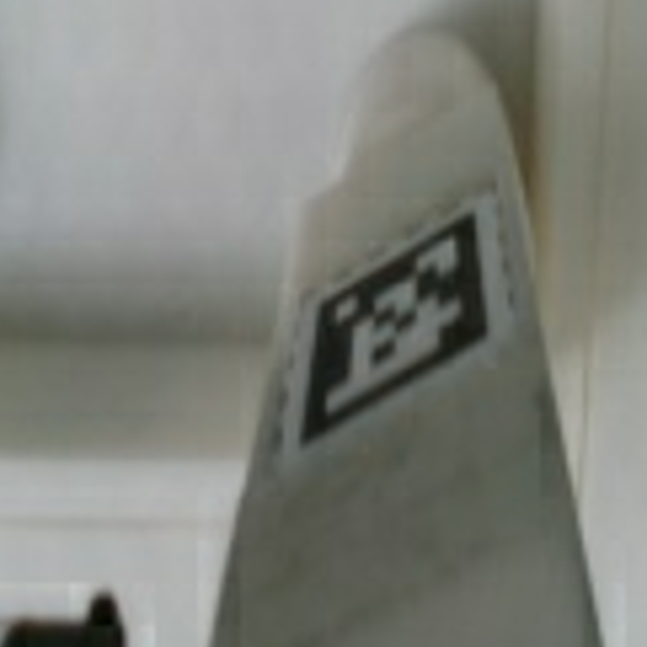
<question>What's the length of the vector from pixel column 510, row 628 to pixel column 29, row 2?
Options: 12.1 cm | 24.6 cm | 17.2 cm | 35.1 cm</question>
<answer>12.1 cm</answer>
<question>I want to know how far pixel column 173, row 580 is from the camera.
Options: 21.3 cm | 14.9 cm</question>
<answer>14.9 cm</answer>
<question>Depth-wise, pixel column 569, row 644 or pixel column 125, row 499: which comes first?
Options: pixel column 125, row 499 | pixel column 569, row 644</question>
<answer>pixel column 569, row 644</answer>
